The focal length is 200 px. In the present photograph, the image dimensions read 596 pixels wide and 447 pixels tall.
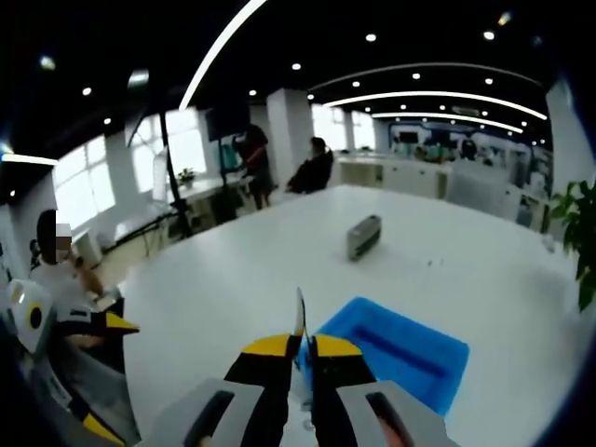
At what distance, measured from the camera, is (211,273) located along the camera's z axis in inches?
16.96

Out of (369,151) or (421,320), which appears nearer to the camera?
(421,320)

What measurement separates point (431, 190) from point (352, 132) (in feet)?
12.57

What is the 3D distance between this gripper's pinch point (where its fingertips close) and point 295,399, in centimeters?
13.2

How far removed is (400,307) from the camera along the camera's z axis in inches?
10.84

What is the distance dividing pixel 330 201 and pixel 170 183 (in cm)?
72.7

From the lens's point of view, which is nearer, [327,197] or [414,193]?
[327,197]

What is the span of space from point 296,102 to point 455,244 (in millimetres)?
3672

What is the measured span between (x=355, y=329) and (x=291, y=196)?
1.77 m

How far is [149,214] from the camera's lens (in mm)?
673

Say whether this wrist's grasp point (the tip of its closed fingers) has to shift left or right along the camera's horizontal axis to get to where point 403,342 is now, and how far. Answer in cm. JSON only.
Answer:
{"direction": "right", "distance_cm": 12.7}

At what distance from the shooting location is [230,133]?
5.036 feet

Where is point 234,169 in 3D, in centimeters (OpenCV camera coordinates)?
(-58.5, -58.7, 160.0)

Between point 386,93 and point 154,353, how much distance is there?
192.96 inches

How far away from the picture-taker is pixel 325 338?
9.7cm

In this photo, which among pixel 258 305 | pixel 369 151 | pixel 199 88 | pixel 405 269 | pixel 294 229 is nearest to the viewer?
pixel 258 305

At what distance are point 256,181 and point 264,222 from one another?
5.755 ft

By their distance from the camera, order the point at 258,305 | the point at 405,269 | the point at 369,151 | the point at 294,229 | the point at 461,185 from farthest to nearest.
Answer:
the point at 369,151 → the point at 461,185 → the point at 294,229 → the point at 405,269 → the point at 258,305

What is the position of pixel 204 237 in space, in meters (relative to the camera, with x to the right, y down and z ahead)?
(-0.340, 0.005, 0.641)

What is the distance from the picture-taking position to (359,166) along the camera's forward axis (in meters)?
3.06

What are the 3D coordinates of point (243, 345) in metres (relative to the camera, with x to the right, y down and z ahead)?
(-0.083, 0.159, 0.246)

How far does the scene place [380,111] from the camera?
15.182 feet

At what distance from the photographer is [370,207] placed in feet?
2.38

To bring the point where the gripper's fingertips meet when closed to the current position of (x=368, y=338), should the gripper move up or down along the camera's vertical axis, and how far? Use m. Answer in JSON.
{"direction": "down", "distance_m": 0.077}

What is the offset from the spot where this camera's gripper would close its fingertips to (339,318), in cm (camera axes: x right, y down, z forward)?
(4.3, 3.8, 9.6)

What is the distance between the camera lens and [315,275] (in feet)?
1.28
